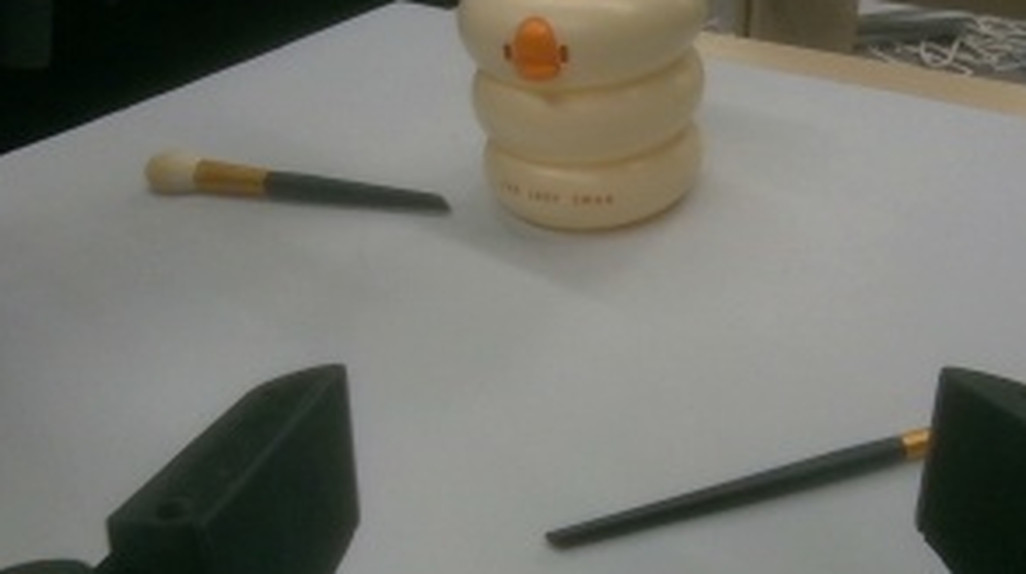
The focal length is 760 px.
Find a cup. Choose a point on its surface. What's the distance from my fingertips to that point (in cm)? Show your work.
Where the fingertips would meet: at (626, 398), depth ≈ 11.2 cm
Cup: at (579, 12), depth ≈ 27.9 cm
Forward = object depth − fingertip depth = 27.9 − 11.2 = 16.7 cm
Right of the fingertips ≈ -0.4 cm
Down from the fingertips ≈ -13.2 cm
Total distance = √(forward² + right² + down²) = √(16.7² + (-0.4)² + (-13.2)²) = 21.3 cm
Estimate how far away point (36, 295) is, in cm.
33.7
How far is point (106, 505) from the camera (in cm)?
24.0
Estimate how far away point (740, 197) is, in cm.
35.4
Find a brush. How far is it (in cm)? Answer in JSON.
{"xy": [176, 169], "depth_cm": 40.2}
